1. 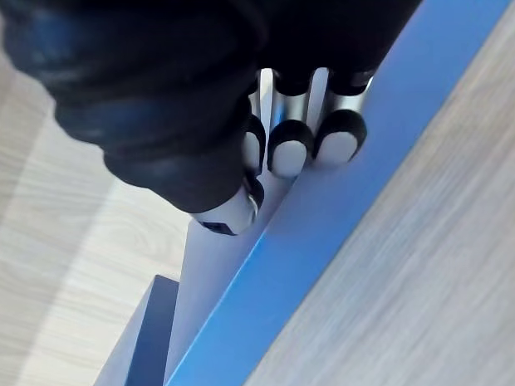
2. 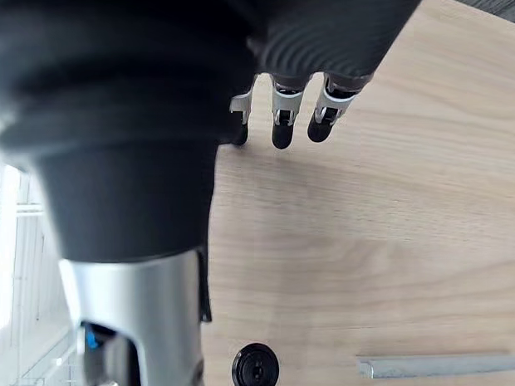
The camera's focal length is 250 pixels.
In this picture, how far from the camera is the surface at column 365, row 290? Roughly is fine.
30 centimeters
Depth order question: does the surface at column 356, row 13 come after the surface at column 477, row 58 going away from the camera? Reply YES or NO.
NO
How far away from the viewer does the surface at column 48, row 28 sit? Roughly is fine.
4 centimeters
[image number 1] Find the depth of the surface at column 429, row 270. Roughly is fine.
10 centimeters
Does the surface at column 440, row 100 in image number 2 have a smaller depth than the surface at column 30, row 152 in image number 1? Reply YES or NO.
NO
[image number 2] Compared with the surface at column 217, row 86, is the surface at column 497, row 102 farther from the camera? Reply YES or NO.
YES
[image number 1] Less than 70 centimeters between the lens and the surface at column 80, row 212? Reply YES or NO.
YES
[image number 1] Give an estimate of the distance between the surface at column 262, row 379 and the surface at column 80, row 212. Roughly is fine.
29 centimeters
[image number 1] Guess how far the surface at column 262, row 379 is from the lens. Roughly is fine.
15 centimeters
